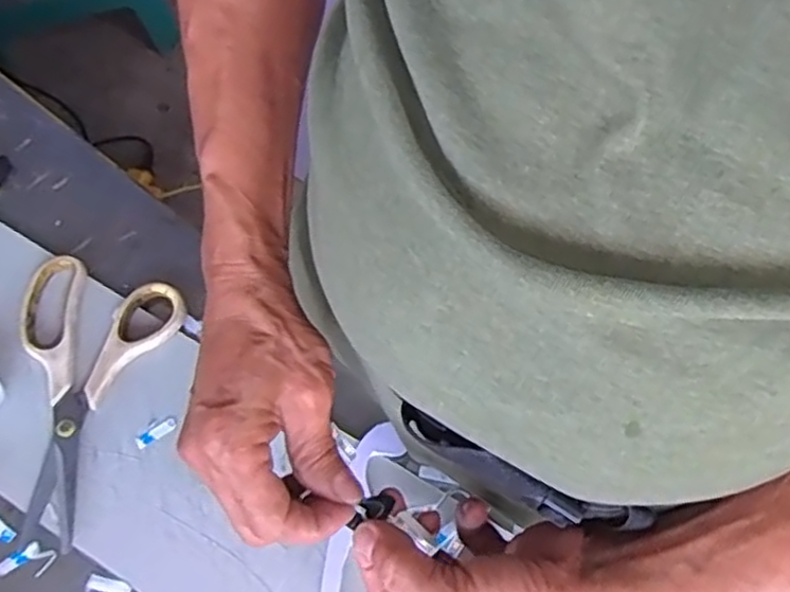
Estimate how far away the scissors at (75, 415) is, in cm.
45.8
